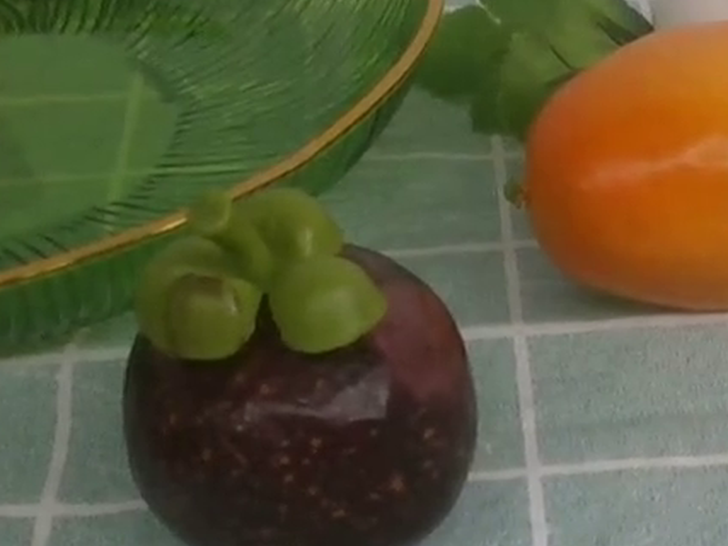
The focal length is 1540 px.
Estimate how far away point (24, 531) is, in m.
0.299
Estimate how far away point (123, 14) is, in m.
0.449
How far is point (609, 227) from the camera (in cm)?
32.4
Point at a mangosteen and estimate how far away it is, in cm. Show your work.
Location: (302, 417)
Endpoints: (140, 287), (444, 518)
Size in the image = sqrt((444 - 140)**2 + (518 - 287)**2) = 382 px
True size ~ 6.6 cm
Depth = focal length * true size / size in the image = 1540 * 6.6 / 382 = 26.6 cm
